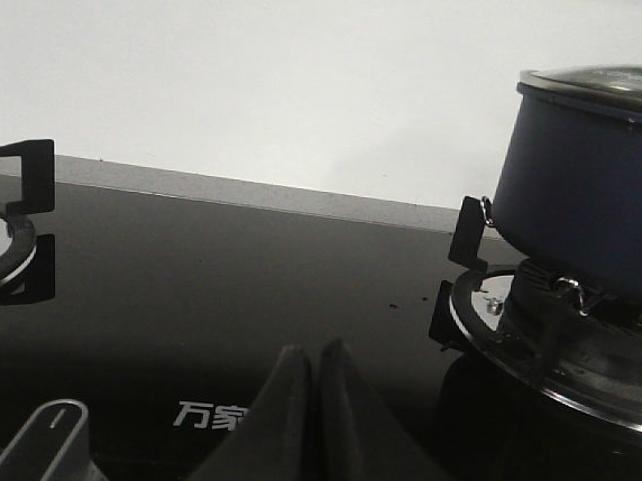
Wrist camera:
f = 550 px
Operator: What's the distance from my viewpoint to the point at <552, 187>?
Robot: 275 mm
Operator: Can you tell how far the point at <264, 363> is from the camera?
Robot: 281 mm
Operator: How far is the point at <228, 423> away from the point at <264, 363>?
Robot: 48 mm
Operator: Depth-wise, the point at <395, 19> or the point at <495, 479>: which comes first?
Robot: the point at <495, 479>
